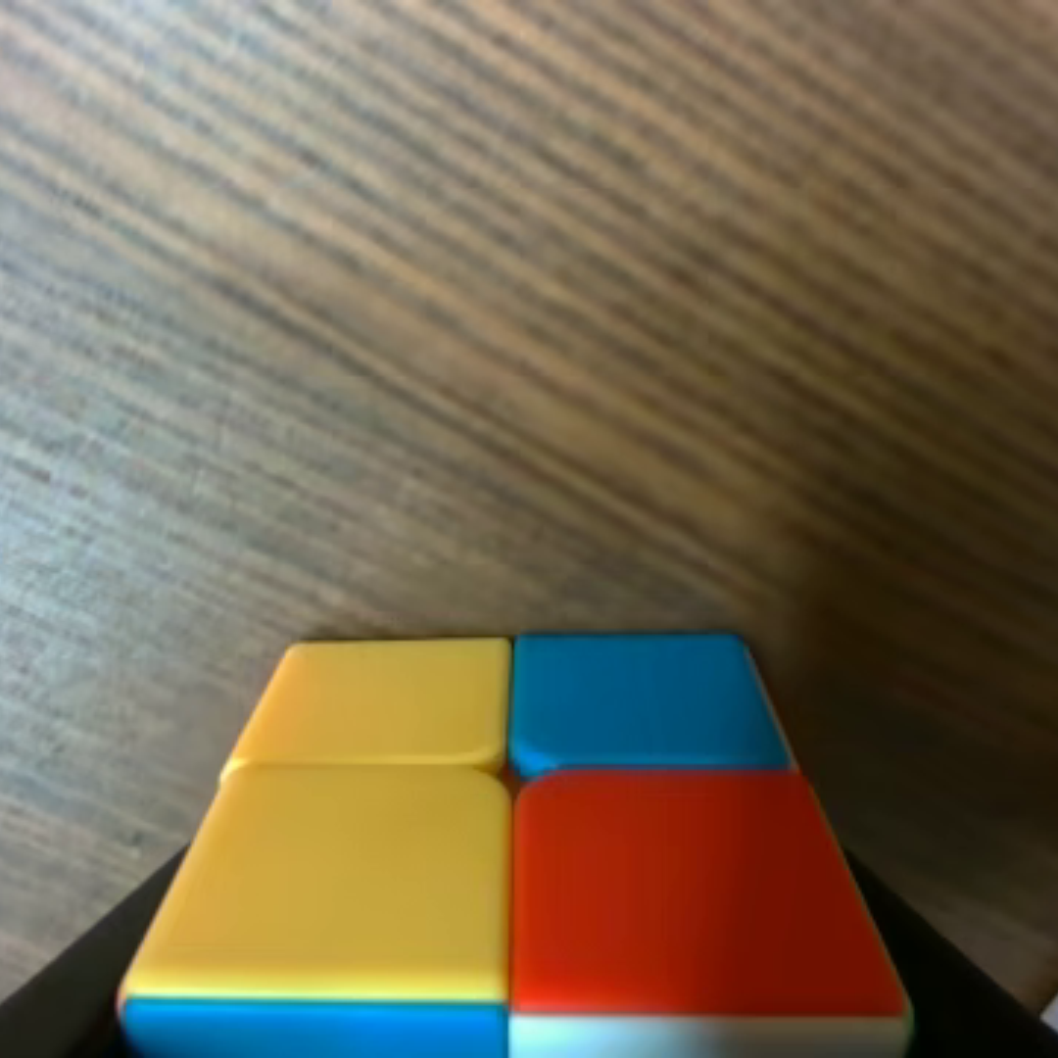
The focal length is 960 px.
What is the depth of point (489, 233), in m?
0.091
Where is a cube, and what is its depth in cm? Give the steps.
Position in the image: (700, 950)
Edges: (515, 913), (865, 913)
Size in pixels = 865 - 515 = 350 px
Real size ~ 2.4 cm
Depth = focal length * real size / size in pixels = 960 * 2.4 / 350 = 6.6 cm
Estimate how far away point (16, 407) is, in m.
0.099
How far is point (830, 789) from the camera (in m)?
0.110
